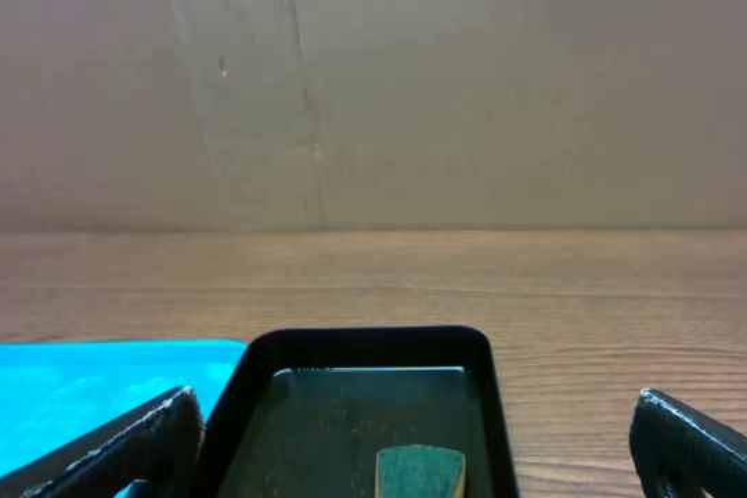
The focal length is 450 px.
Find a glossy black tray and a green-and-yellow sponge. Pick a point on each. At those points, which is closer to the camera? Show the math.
Glossy black tray: pixel (363, 343), depth ≈ 36.8 cm
Green-and-yellow sponge: pixel (421, 468), depth ≈ 25.9 cm
Depths: 25.9 < 36.8
Closer to the camera: green-and-yellow sponge
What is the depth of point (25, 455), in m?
0.31
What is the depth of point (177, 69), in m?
0.56
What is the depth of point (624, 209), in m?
0.61
